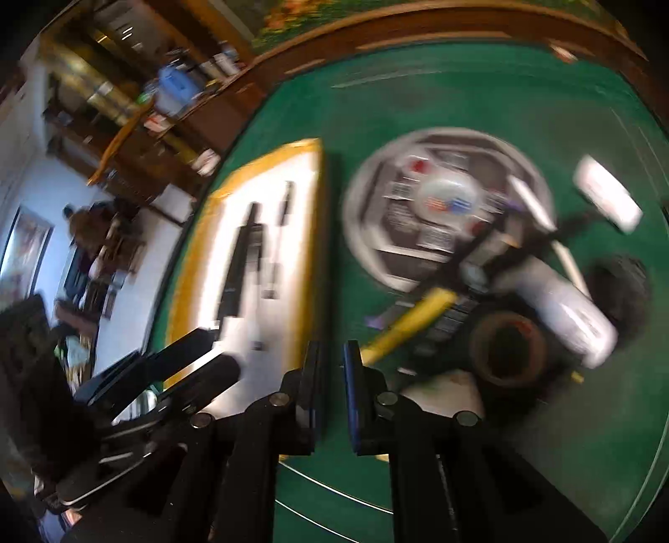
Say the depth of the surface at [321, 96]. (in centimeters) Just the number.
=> 38.3
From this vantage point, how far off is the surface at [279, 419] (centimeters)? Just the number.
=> 7.0
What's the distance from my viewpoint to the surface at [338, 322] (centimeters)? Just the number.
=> 22.0
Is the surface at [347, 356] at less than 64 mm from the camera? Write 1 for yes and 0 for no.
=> 0
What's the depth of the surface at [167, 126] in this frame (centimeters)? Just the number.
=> 134.4
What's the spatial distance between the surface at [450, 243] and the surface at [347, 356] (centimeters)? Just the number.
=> 14.4
